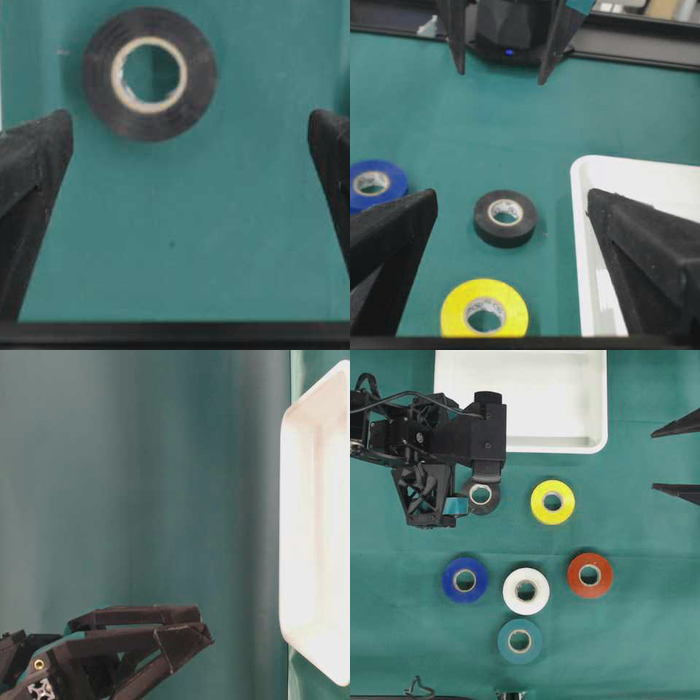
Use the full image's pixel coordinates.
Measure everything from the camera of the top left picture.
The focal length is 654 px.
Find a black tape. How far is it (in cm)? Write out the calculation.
Position in the image: (199, 76)
Opposite edges: (83, 74), (217, 74)
Apparent span = 217 - 83 = 134 px
True span ≈ 6.6 cm
Depth = focal length × true span / apparent span = 654 × 6.6 / 134 = 32.2 cm
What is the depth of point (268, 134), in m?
0.344
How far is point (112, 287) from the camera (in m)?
0.351
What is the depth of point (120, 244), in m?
0.349
